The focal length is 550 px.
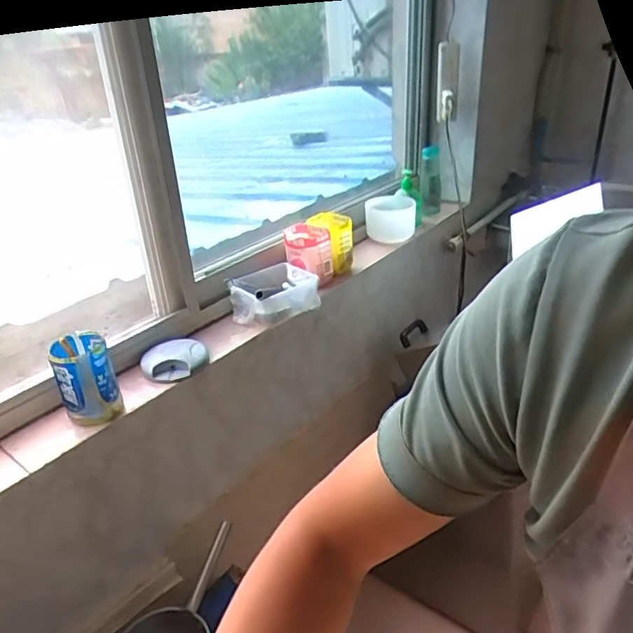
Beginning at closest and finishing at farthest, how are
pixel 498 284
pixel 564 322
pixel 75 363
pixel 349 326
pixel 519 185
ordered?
pixel 564 322
pixel 498 284
pixel 75 363
pixel 349 326
pixel 519 185

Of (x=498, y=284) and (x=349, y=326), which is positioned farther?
(x=349, y=326)

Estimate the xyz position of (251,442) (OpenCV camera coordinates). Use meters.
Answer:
(-0.137, 0.266, 1.159)

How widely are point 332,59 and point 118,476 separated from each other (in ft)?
4.496

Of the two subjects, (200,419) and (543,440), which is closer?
(543,440)

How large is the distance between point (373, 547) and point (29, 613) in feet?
2.336

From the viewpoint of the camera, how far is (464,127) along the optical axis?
61.50 inches

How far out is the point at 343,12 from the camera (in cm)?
172.4

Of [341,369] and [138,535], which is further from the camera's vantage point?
[341,369]

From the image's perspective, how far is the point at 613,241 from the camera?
27.9 cm

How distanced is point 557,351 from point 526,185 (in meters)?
1.845

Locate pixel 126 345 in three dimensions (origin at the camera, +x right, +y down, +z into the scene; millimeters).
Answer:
(-339, 52, 979)

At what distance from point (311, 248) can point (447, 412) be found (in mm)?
888

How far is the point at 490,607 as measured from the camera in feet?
4.646

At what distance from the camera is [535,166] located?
2033 millimetres

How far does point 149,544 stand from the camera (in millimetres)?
989

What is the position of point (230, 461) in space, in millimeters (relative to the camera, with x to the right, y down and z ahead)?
(-174, 293, 1115)

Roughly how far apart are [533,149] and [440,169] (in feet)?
2.218

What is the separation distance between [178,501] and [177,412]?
0.620ft

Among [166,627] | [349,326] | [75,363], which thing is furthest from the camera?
[349,326]

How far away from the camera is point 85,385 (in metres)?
0.839

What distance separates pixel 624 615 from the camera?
25.4 centimetres

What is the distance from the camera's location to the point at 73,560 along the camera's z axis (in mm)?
887
